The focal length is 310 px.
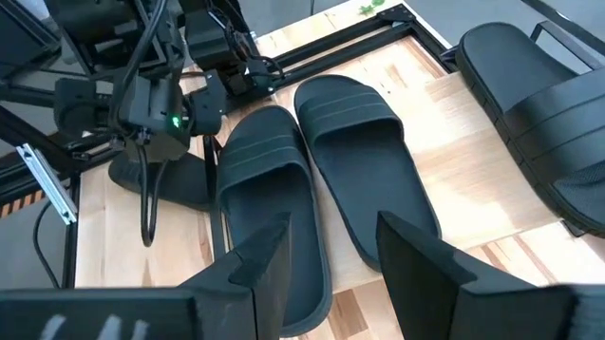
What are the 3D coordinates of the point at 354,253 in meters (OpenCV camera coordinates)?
(0.048, 0.076, 0.280)

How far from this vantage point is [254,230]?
0.280 m

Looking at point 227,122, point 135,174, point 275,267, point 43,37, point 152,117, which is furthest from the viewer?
point 43,37

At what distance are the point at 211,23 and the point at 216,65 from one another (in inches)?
2.91

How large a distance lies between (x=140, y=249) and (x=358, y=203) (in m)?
0.397

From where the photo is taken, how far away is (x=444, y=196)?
0.289 m

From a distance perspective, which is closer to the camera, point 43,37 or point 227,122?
point 227,122

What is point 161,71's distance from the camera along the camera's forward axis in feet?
0.868

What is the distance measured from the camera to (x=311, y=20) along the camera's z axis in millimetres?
705

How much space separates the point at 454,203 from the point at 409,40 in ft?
1.461

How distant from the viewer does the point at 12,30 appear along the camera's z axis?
229.6cm

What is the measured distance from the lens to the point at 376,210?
0.270m

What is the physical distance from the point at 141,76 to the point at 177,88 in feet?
0.095

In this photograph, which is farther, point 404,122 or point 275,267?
point 404,122

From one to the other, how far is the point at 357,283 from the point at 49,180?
0.556 meters

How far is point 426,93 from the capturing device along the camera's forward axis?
0.360m

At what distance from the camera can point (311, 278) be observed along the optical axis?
252 millimetres

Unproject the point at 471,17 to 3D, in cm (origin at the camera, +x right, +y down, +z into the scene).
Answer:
(101.7, -91.7, 181.6)

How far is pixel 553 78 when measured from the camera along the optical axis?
0.298 meters

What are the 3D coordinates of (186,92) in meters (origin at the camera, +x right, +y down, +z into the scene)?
(-0.246, -0.164, 0.658)

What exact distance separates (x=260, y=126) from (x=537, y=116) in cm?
25.4

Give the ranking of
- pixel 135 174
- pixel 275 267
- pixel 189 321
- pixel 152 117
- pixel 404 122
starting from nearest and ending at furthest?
pixel 189 321 < pixel 275 267 < pixel 152 117 < pixel 404 122 < pixel 135 174

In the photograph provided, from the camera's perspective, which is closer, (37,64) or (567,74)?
(567,74)
